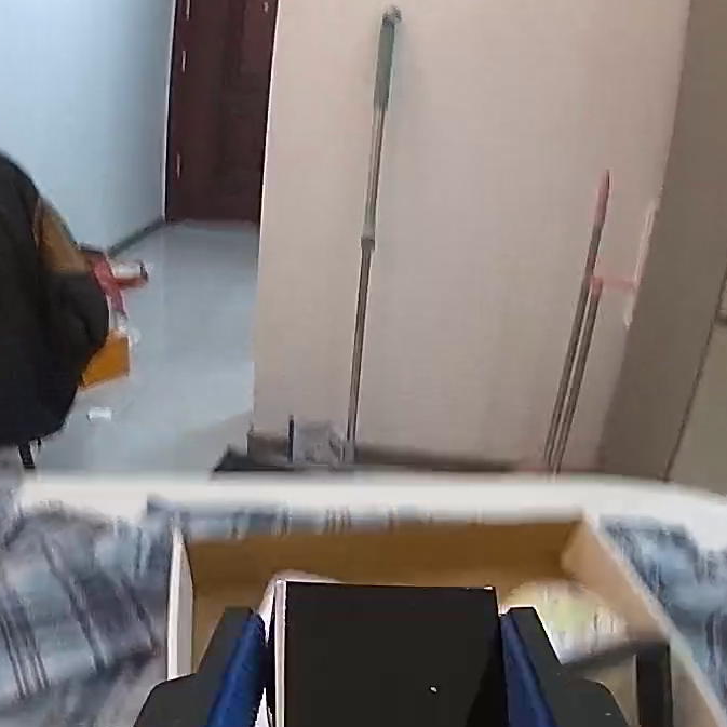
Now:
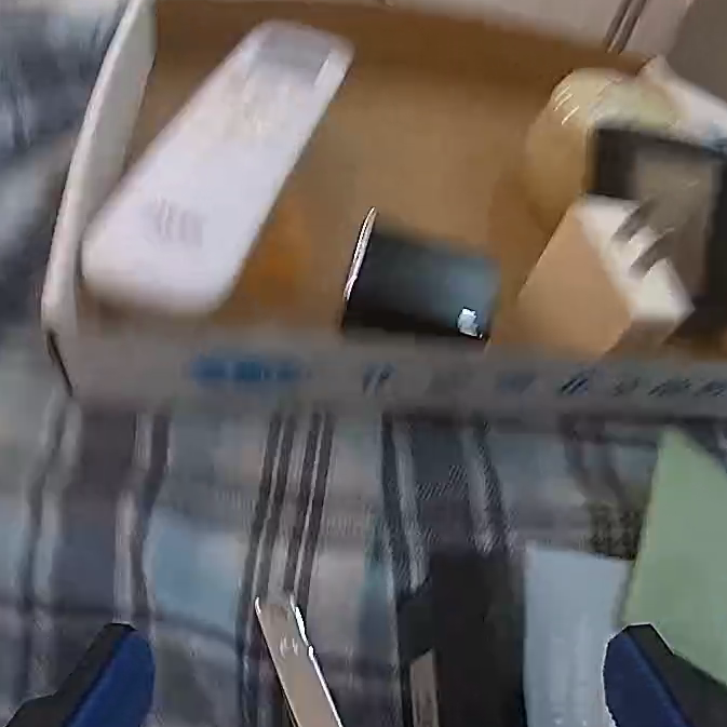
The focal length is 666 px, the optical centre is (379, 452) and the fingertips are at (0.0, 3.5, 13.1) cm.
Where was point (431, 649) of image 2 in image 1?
out of view
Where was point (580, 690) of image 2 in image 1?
out of view
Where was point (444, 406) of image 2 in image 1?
out of view
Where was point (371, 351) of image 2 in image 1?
out of view
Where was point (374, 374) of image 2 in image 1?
out of view
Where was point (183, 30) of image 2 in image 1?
[213, 569]
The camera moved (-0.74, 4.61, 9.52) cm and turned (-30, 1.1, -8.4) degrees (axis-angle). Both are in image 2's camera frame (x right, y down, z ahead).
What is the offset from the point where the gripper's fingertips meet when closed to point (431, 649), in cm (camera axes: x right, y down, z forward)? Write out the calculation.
In image 1: out of view, so can't triangulate
Depth ≈ 13.3 cm
Right of the camera ≈ 1.1 cm
Down from the camera ≈ 4.1 cm
From the fingertips = (right, down, depth) − fingertips = (1.1, 4.1, 13.3) − (0.0, 3.5, 13.1) = (1.1, 0.6, 0.2) cm
Between the fingers? yes
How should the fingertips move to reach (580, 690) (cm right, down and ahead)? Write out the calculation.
In image 1: out of view, so can't triangulate
Depth ≈ 14.4 cm
Right of the camera ≈ 4.7 cm
Down from the camera ≈ 5.6 cm
From the fingertips = (right, down, depth) − fingertips = (4.7, 5.6, 14.4) − (0.0, 3.5, 13.1) = (4.7, 2.1, 1.3) cm
Between the fingers? no
